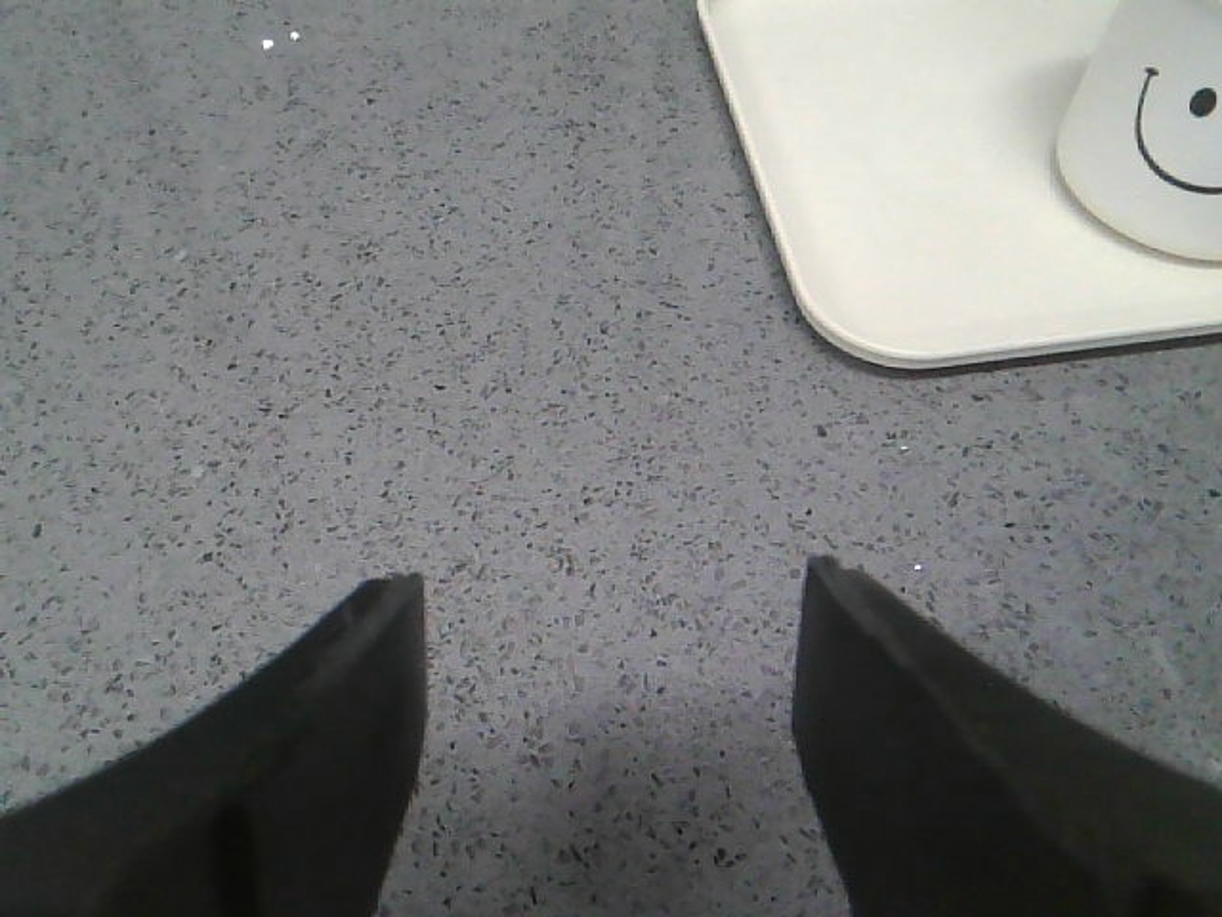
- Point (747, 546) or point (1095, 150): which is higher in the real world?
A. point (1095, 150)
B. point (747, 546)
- A
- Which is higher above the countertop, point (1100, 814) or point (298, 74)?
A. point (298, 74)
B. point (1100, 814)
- B
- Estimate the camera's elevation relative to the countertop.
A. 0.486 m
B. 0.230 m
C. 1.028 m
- B
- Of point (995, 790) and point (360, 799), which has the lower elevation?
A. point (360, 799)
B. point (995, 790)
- A
